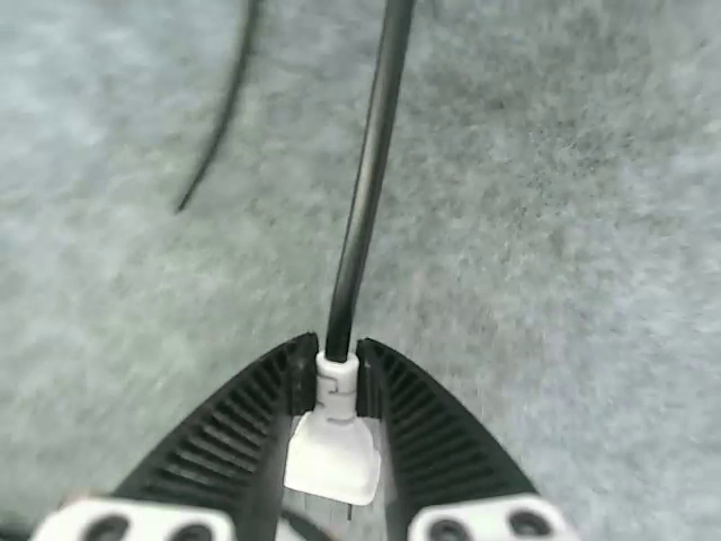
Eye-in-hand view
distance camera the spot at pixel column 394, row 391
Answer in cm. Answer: about 11.0 cm
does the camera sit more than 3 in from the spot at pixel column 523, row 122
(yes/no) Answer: yes
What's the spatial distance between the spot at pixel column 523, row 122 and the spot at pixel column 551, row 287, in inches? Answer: about 2.2 in
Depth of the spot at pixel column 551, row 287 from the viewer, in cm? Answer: about 16.8 cm
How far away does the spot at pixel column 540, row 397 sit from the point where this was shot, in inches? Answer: about 7.2 in
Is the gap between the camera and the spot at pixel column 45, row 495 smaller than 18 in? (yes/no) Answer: yes
